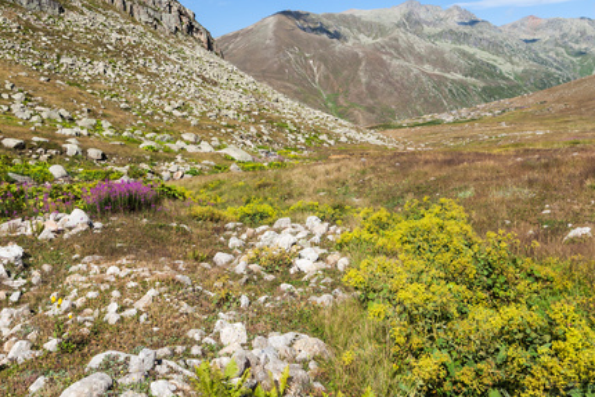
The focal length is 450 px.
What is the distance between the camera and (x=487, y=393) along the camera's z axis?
5.91 metres

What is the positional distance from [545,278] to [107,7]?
6269 cm

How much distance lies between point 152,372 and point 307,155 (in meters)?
35.1

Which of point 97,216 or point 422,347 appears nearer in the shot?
point 422,347

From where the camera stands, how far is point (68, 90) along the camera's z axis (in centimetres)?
3451

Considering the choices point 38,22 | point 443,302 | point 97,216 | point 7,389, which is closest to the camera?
point 7,389

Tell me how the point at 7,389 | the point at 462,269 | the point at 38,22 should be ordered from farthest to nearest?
the point at 38,22
the point at 462,269
the point at 7,389

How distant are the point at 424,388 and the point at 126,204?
11.4 meters

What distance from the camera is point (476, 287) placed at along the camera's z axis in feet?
28.1

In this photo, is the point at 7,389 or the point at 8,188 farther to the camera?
the point at 8,188

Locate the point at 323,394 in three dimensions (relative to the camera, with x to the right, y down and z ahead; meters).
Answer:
(0.20, 2.46, 6.45)

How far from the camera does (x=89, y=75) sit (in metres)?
39.0

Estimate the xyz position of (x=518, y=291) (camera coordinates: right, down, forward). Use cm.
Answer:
(346, 137, 837)

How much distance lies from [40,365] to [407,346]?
5234 mm

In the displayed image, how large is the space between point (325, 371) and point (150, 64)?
157ft

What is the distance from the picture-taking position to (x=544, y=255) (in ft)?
36.5

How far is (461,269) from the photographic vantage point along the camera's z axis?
891 centimetres

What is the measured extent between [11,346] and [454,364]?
636 centimetres

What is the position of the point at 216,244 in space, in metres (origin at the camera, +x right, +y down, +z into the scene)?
(-2.43, 1.10, 12.41)

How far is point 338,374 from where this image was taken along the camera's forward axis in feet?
21.4

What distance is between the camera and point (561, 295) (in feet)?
28.1

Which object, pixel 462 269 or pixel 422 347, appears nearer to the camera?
pixel 422 347

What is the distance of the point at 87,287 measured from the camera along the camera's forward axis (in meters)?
8.66
